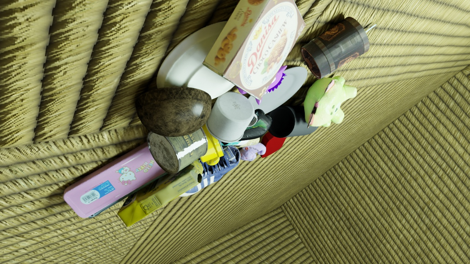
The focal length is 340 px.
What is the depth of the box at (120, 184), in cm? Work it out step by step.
Edge pixels: (70, 207), (153, 158)
True size ≈ 20.1 cm
Apparent size = sqrt((153 - 70)^2 + (207 - 158)^2) = 96 px
Depth = focal length * true size / apparent size = 340 * 20.1 / 96 = 71.2 cm
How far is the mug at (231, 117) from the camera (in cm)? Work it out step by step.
Edge pixels: (243, 95), (215, 138)
True size ≈ 10.4 cm
Apparent size = sqrt((243 - 215)^2 + (138 - 95)^2) = 51 px
Depth = focal length * true size / apparent size = 340 * 10.4 / 51 = 69.3 cm
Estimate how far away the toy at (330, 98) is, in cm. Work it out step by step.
Edge pixels: (305, 95), (356, 95)
True size ≈ 13.7 cm
Apparent size = 356 - 305 = 51 px
Depth = focal length * true size / apparent size = 340 * 13.7 / 51 = 91.3 cm
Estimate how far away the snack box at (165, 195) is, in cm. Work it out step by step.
Edge pixels: (120, 217), (202, 166)
True size ≈ 20.6 cm
Apparent size = sqrt((202 - 120)^2 + (217 - 166)^2) = 97 px
Depth = focal length * true size / apparent size = 340 * 20.6 / 97 = 72.2 cm
